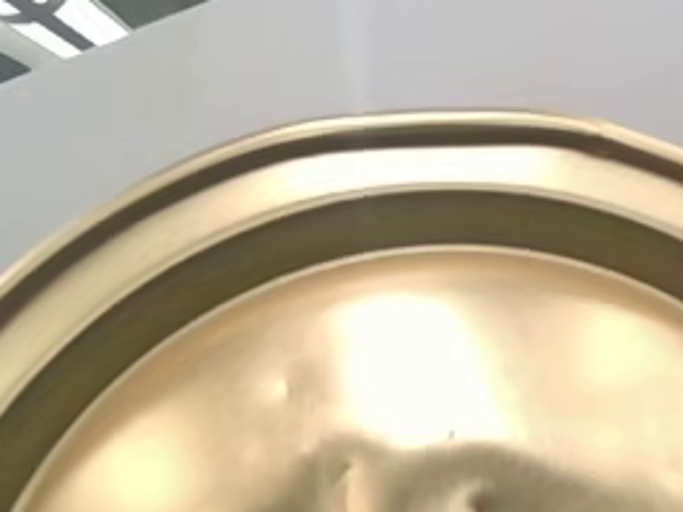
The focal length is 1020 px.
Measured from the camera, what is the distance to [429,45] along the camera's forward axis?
373 millimetres

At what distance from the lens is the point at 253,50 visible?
1.248 feet

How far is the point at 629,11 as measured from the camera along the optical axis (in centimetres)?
36.6

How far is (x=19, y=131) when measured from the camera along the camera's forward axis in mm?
375

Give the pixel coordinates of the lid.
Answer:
(479, 372)

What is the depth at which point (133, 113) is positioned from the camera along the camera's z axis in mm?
373

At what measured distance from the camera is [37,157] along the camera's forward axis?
1.211 feet

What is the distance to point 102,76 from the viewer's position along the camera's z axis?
0.382 meters

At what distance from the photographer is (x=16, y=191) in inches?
14.35
